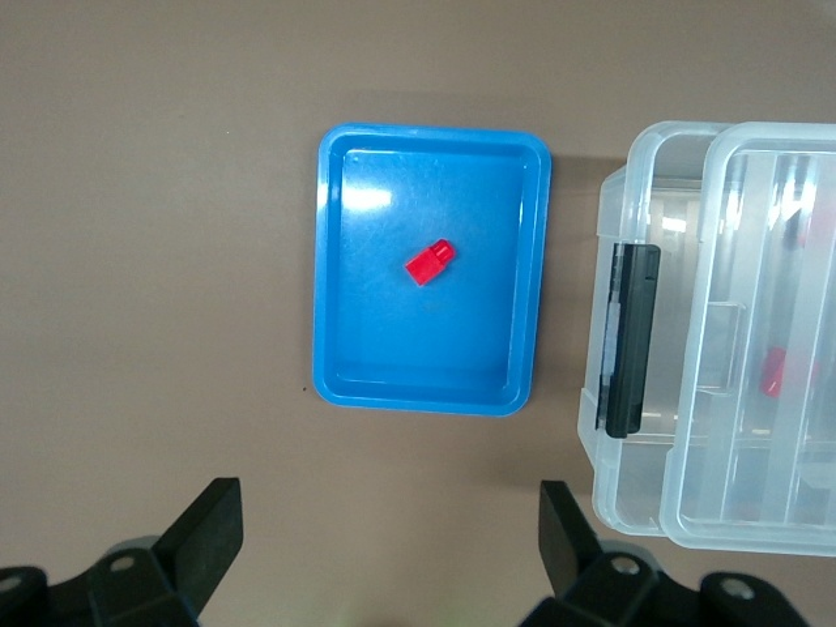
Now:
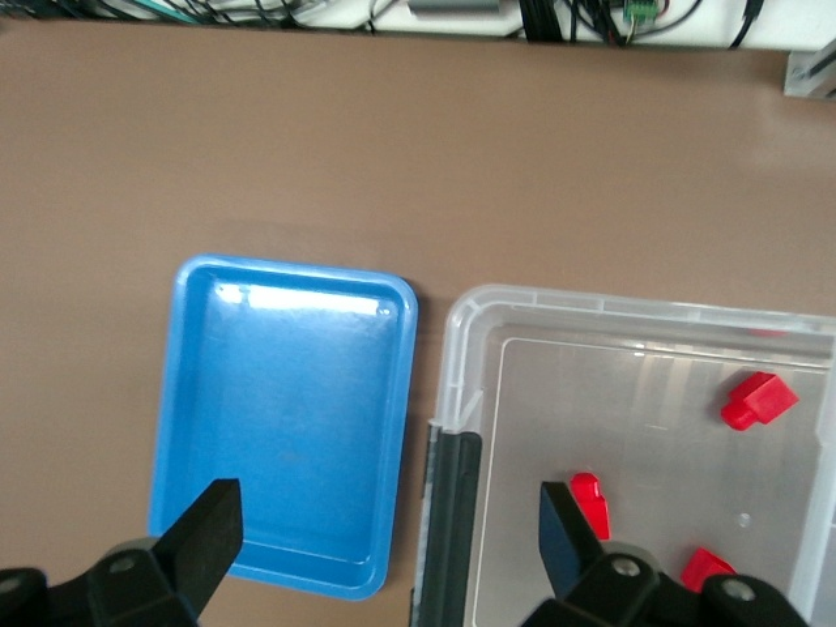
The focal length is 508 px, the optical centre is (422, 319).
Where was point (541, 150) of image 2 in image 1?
[653, 13]
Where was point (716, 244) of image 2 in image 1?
[801, 95]
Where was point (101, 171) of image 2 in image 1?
[221, 45]
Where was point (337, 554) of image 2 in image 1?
[477, 383]
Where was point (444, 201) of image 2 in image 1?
[566, 65]
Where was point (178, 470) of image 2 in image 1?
[331, 326]
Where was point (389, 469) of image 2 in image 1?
[529, 305]
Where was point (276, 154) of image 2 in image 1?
[403, 23]
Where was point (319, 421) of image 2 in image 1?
[457, 272]
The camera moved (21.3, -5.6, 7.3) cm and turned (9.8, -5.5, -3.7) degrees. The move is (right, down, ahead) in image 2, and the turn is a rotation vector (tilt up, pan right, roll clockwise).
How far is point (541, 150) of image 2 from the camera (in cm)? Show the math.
In image 1: (653, 13)
Lens distortion: small
Without the rotation = (653, 13) rotated by (-9.8, 5.5, 3.7) degrees = (709, 126)
Parallax in x = 709 − 541 = 168 px
Pixels from centre = 709 − 422 = 287 px
Depth = (focal length × move right − pixels from centre × move ahead) / parallax = (508 × 21.3 − 287 × 7.3) / 168 = (10820.4 − 2095.1) / 168 = 8725.3 / 168 = 51.9 cm
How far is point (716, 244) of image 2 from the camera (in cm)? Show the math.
In image 1: (801, 95)
Lens distortion: small
Without the rotation = (801, 95) rotated by (-9.8, 5.5, 3.7) degrees = (870, 205)
Parallax in x = 870 − 716 = 154 px
Pixels from centre = 870 − 422 = 448 px
Depth = (focal length × move right − pixels from centre × move ahead) / parallax = (508 × 21.3 − 448 × 7.3) / 154 = (10820.4 − 3270.4) / 154 = 7550 / 154 = 49.0 cm
